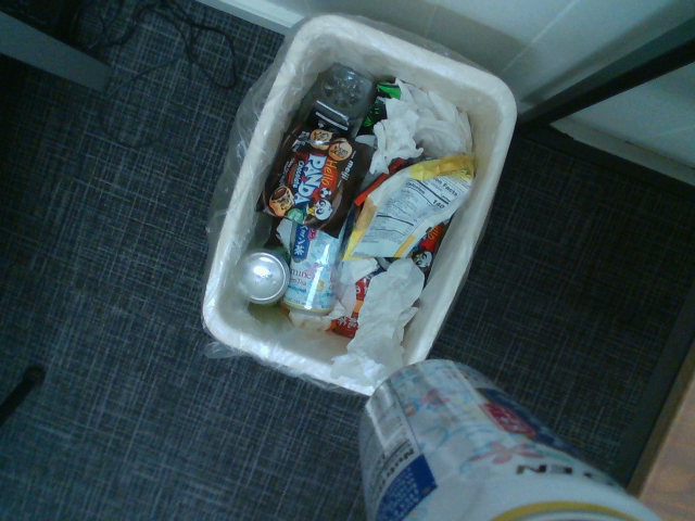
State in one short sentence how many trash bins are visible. There is one trash bin.
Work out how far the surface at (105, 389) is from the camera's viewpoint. Approximately 96.1 cm
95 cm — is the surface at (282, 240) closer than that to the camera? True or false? True
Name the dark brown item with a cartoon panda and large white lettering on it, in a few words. A Hello Panda snack package
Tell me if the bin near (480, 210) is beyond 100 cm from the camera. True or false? False
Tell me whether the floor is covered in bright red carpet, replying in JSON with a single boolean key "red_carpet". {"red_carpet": false}
